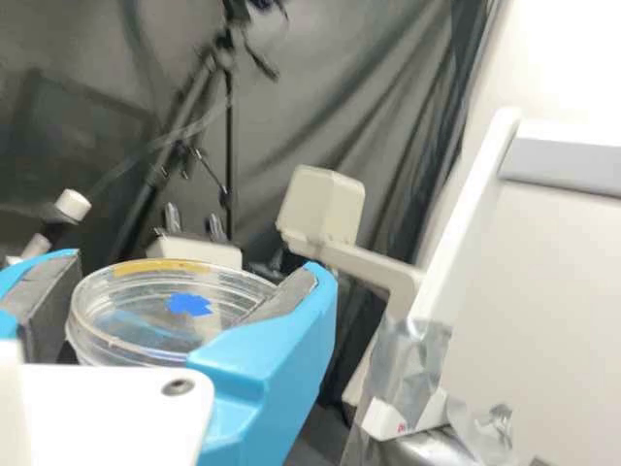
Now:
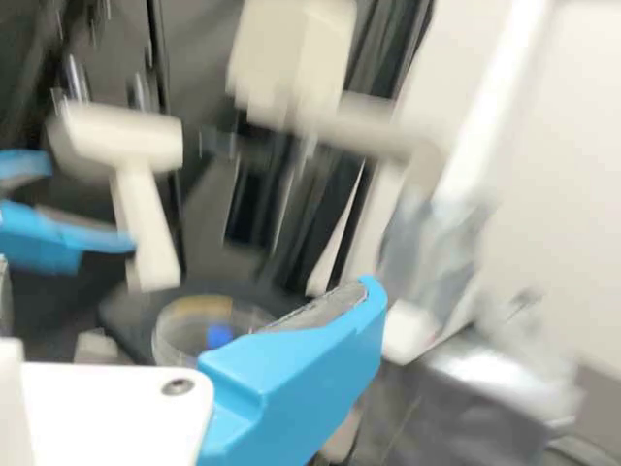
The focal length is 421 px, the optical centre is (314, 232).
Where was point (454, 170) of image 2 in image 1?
[418, 302]
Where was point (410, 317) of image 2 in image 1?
[384, 405]
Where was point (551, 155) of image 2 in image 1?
[573, 282]
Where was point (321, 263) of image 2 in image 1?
[357, 372]
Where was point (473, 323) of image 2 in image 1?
[446, 421]
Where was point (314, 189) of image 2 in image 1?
[352, 300]
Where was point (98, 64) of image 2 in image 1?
[185, 197]
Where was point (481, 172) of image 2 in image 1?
[434, 305]
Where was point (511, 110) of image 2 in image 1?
[455, 265]
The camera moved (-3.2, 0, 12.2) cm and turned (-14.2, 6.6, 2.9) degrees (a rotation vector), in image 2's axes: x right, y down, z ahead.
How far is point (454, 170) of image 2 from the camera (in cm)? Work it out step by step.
Same point in image 1: (418, 302)
Lens distortion: small
With the camera's turn undone = (418, 302) rotated by (14.2, -6.6, -2.9) degrees = (368, 193)
Parallax in x = 368 − 454 = -86 px
Pixels from centre = 368 − 314 = 54 px
Depth = (focal length × move right − pixels from centre × move ahead) ÷ parallax = (421 × (-3.2) − 54 × 12.2) ÷ (-86) = (-1347.2 − 658.8) ÷ (-86) = -2006 ÷ (-86) = 23.3 cm
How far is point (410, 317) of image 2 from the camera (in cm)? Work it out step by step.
Same point in image 1: (384, 405)
Lens distortion: small
With the camera's turn undone = (384, 405) rotated by (14.2, -6.6, -2.9) degrees = (337, 289)
Parallax in x = 337 − 410 = -73 px
Pixels from centre = 337 − 314 = 23 px
Depth = (focal length × move right − pixels from centre × move ahead) ÷ parallax = (421 × (-3.2) − 23 × 12.2) ÷ (-73) = (-1347.2 − 280.6) ÷ (-73) = -1627.8 ÷ (-73) = 22.3 cm
